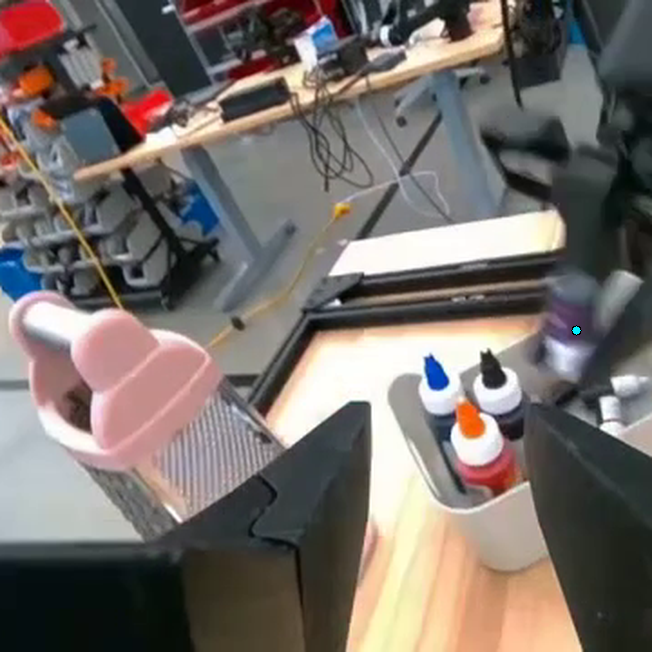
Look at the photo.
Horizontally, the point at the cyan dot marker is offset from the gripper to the right.
